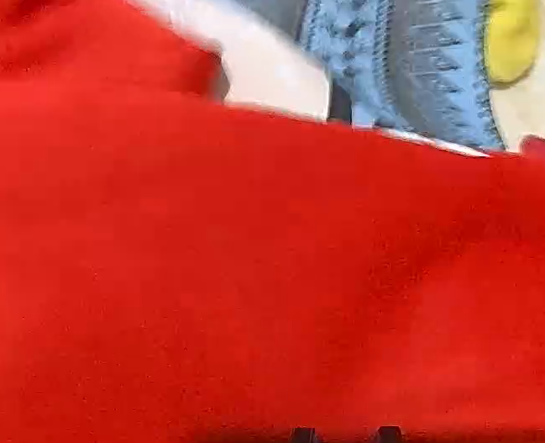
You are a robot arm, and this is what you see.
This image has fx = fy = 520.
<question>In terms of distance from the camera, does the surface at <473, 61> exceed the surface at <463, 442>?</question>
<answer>yes</answer>
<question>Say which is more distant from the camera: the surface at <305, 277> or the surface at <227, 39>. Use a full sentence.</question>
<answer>For the surface at <305, 277> versus the surface at <227, 39>, the deeper object is the surface at <227, 39>.</answer>
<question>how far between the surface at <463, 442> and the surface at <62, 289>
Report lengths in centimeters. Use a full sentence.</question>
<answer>The distance of the surface at <463, 442> from the surface at <62, 289> is about 10.3 cm.</answer>
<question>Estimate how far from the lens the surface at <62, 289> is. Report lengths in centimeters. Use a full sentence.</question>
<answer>Looking through the camera, the surface at <62, 289> is about 11.6 cm away.</answer>
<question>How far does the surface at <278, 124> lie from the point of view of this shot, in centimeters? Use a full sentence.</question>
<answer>Measured from the camera, the surface at <278, 124> is 12.9 cm away.</answer>
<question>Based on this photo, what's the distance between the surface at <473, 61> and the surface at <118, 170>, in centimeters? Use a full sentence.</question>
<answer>A string stretched from the surface at <473, 61> to the surface at <118, 170> would measure 18.3 cm.</answer>
